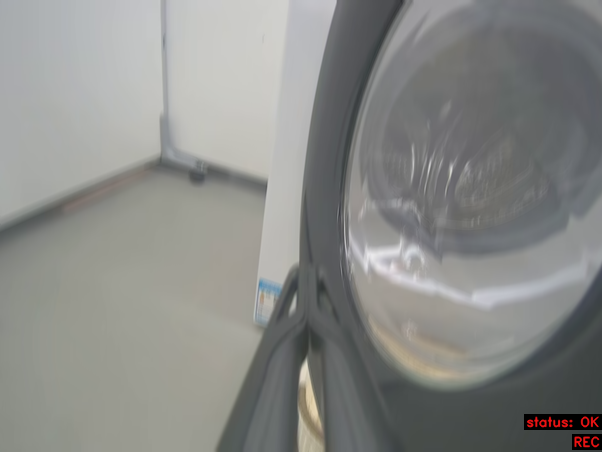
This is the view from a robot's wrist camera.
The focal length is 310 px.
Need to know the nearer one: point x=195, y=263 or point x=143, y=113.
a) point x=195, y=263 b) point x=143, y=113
a)
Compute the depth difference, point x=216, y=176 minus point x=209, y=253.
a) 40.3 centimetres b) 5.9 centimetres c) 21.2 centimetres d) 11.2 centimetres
a)
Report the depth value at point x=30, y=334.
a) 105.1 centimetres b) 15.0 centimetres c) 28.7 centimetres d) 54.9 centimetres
d)
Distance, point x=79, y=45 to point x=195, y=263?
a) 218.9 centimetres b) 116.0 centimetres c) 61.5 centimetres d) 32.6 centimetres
c)
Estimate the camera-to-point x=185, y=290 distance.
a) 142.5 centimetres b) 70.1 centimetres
b)
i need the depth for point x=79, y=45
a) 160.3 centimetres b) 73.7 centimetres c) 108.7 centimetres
b)
